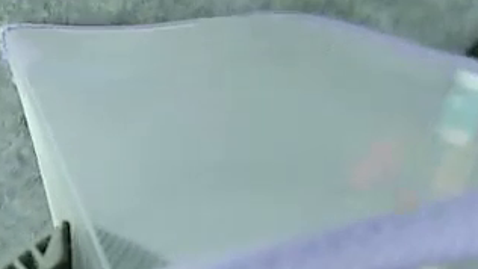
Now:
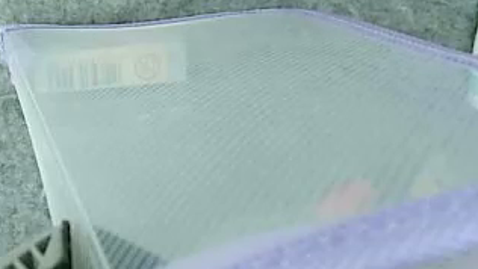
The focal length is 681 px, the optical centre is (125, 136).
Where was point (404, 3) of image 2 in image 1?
out of view
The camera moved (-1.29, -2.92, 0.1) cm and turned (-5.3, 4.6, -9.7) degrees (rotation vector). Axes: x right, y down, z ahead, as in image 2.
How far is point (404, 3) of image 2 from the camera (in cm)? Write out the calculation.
Match in image 1: out of view, so can't triangulate
Depth ≈ 30.5 cm
